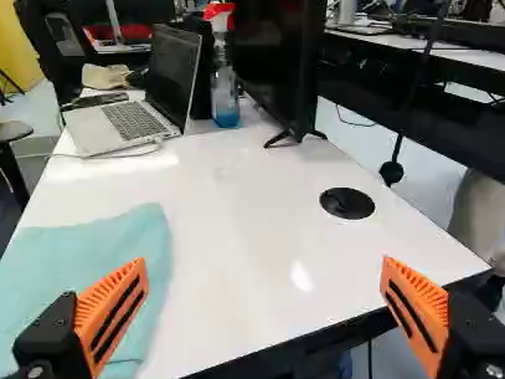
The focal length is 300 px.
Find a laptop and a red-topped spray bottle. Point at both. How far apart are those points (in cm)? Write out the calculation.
Laptop: pixel (128, 124), depth ≈ 74.5 cm
Red-topped spray bottle: pixel (216, 13), depth ≈ 63.8 cm
Difference across the image ≈ 32.1 cm
Depth difference = 74.5 - 63.8 = 10.7 cm
Total distance = sqrt(difference across the image^2 + depth difference^2) = sqrt(32.1^2 + 10.7^2) = 33.8 cm
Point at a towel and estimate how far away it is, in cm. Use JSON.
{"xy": [47, 261], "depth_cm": 37.1}
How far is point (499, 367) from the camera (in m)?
0.106
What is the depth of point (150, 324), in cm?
30.4
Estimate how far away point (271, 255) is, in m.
0.394
